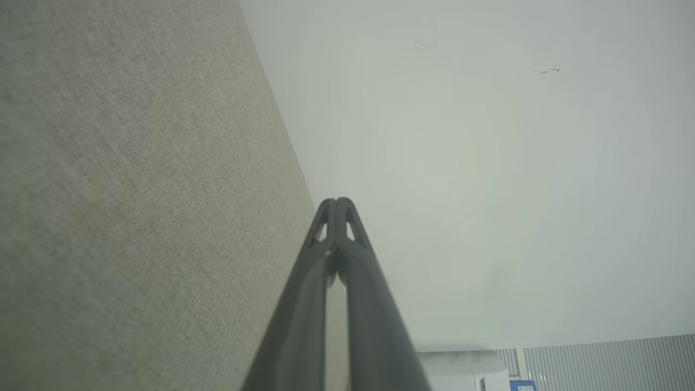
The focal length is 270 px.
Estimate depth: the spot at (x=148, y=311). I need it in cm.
It's about 15.4 cm away.
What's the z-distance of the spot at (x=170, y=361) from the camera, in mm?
Roughly 163 mm.
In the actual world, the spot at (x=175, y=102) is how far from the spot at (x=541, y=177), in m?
About 0.771 m, straight-line.
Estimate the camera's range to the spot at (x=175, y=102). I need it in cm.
Looks like 19.5 cm.
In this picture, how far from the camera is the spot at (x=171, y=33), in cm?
The depth is 20.2 cm.
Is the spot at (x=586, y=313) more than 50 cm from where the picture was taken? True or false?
True.
